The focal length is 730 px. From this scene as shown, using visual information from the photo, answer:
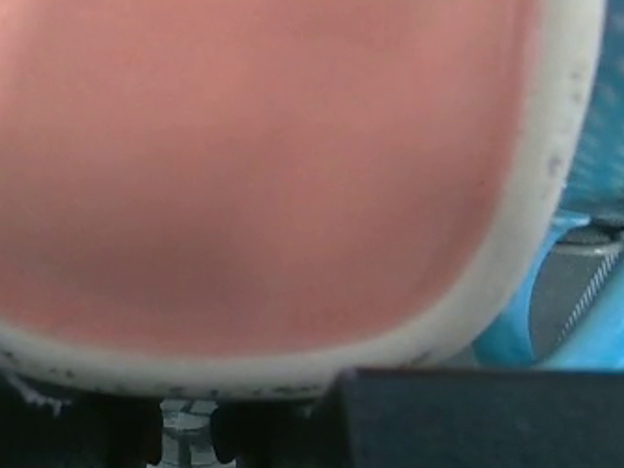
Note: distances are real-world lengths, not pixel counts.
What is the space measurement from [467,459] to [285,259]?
0.115ft

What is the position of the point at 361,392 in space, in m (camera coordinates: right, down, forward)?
(0.002, 0.007, 0.036)

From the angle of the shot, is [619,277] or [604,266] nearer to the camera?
[619,277]

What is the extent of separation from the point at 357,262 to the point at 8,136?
33 mm

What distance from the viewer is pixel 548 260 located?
213 mm

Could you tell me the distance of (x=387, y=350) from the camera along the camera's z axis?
0.230 feet

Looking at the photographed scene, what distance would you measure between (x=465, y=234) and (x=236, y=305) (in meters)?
0.022

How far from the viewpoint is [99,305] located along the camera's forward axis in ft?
0.213

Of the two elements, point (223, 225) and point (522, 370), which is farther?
point (223, 225)

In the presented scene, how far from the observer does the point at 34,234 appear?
63 millimetres

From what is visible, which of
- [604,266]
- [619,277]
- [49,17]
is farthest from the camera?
[604,266]

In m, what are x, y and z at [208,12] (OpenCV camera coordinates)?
(-0.009, -0.019, 0.061)

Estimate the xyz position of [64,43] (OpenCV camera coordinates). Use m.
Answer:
(-0.021, -0.016, 0.059)

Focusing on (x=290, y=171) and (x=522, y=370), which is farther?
(x=290, y=171)

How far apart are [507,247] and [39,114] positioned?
0.045 m

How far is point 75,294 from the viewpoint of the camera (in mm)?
64

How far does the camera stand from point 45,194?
0.204ft

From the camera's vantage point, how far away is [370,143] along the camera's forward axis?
0.216ft

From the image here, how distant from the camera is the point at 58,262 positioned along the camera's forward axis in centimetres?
6.4

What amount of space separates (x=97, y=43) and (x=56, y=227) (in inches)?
0.66

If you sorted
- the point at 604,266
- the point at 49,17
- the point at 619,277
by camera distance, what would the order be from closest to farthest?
the point at 49,17 < the point at 619,277 < the point at 604,266

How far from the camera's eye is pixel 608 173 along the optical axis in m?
0.107
